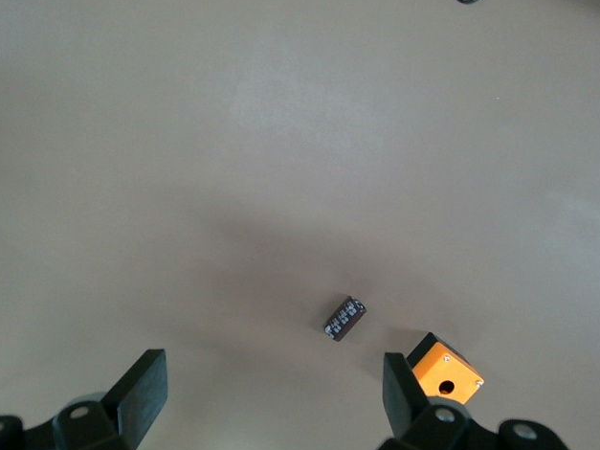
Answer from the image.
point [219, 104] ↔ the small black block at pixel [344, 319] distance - 33.8 centimetres.
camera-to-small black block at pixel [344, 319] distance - 51.5 centimetres.
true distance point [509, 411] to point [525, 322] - 14.8 centimetres.
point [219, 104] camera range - 49.3 centimetres.
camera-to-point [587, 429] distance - 56.9 centimetres.
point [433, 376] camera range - 49.3 centimetres.
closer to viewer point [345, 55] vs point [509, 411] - Point [345, 55].
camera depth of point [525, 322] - 54.0 centimetres.
